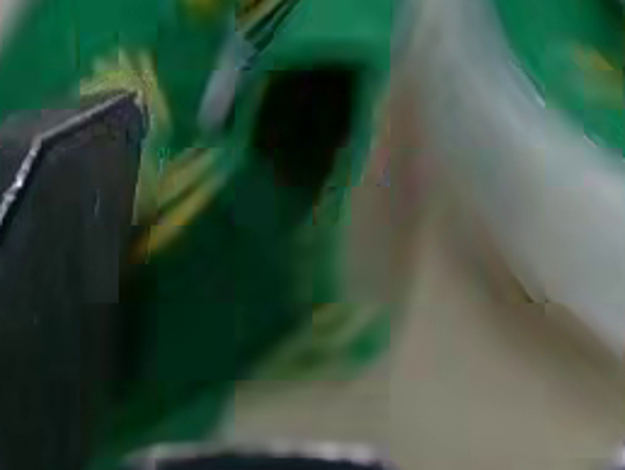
(1) Figure out whether the spot at pixel 580,88 or the spot at pixel 575,430 is nearer the camera.
Solution: the spot at pixel 575,430
(2) The spot at pixel 161,30 from the spot at pixel 44,180, distance in cm?
Solution: 8.7 centimetres
(3) Which lies at a shorter distance from the camera: the spot at pixel 161,30 or the spot at pixel 44,180?
Solution: the spot at pixel 44,180
(4) How far does the spot at pixel 202,197 lie from the point of view of this shot in cm?
Solution: 12.4 centimetres
(5) If you measured from the camera, would the spot at pixel 18,262 or the spot at pixel 599,388 be closer?
Solution: the spot at pixel 18,262
